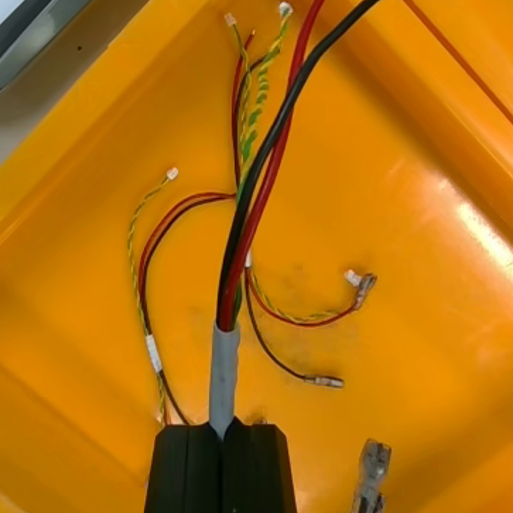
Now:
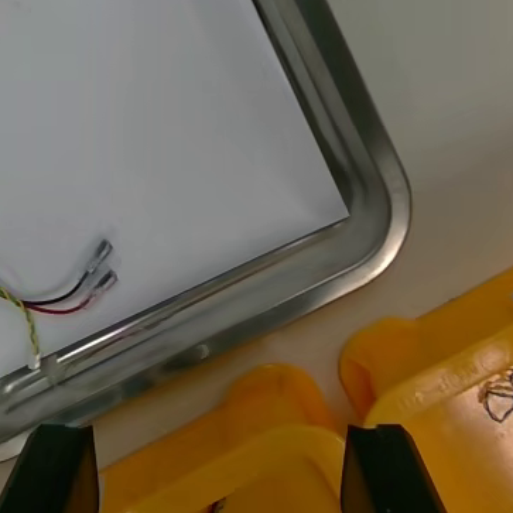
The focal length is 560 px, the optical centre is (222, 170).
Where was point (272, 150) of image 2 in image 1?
out of view
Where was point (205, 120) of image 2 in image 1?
out of view
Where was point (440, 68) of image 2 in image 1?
out of view
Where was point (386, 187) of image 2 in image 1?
out of view
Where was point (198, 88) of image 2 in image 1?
out of view
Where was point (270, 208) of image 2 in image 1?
out of view
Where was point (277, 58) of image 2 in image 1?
out of view
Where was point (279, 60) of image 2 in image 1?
out of view
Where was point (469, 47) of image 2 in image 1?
out of view
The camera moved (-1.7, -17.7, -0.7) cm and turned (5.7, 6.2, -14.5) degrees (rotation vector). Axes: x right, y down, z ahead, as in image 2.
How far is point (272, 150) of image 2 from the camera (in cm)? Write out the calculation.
Same point in image 1: out of view, so can't triangulate
Estimated depth ≈ 26.7 cm
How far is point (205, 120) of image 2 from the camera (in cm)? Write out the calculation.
Same point in image 1: out of view, so can't triangulate
Estimated depth ≈ 26.4 cm
